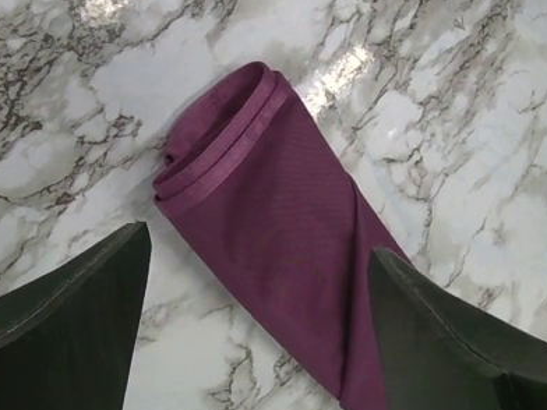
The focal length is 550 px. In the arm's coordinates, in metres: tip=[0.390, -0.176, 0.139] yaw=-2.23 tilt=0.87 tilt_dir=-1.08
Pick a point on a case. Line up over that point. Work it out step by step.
Case: pixel (274, 215)
Spot straight below the gripper: (165, 216)
Gap right in the image ≈ 0.054 m
Gap up in the image ≈ -0.005 m
Image right, in the arm's axes = (cos(yaw), sin(yaw)) = (cos(-2.23), sin(-2.23)) = (-0.612, -0.790)
Image up, in the arm's axes = (-sin(yaw), cos(yaw)) = (0.790, -0.612)
Move = gap right × image right + gap up × image up = 0.054 × (-0.612, -0.790) + (-0.005) × (0.790, -0.612) = (-0.037, -0.040) m
New position = tip + move = (0.390, -0.176) + (-0.037, -0.040) = (0.353, -0.216) m
Distance to move = √((-0.037)² + (-0.040)²) = 0.054 m
Lined up to begin with (within 0.02 m)? 0.054 ≥ 0.02, so no
